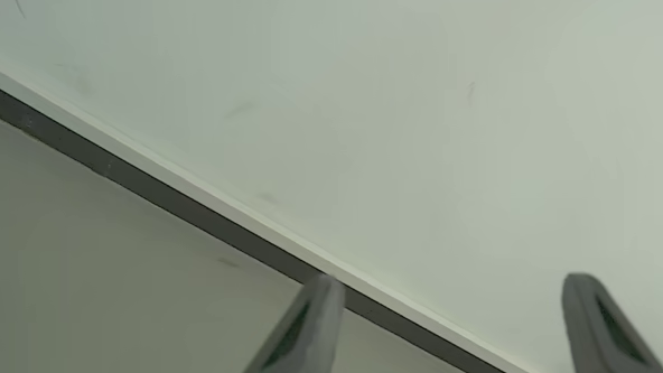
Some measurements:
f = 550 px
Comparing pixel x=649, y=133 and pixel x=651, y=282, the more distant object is pixel x=651, y=282.
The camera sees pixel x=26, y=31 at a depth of 715 millimeters.
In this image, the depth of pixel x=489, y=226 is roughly 709 millimeters.
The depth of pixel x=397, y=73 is 639 millimeters.
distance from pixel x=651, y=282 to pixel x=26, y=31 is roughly 847 millimeters
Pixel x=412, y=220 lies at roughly 730 millimeters from the camera.
